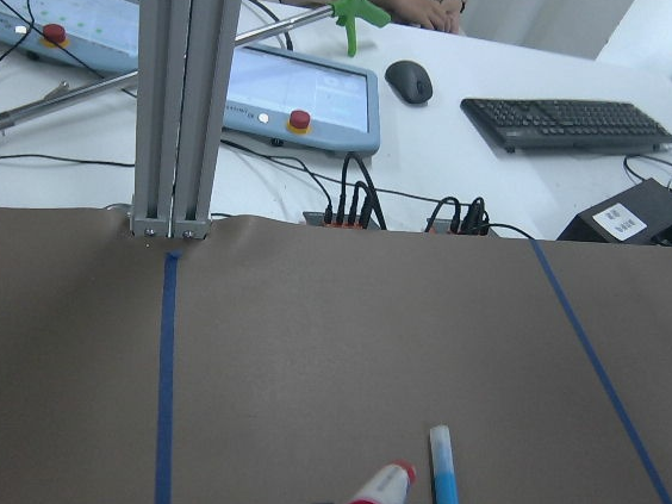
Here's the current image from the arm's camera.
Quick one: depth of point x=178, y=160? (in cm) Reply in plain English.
The depth of point x=178, y=160 is 43.2 centimetres.

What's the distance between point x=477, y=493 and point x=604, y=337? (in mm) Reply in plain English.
Point x=477, y=493 and point x=604, y=337 are 242 millimetres apart.

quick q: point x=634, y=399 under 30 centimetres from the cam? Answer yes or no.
no

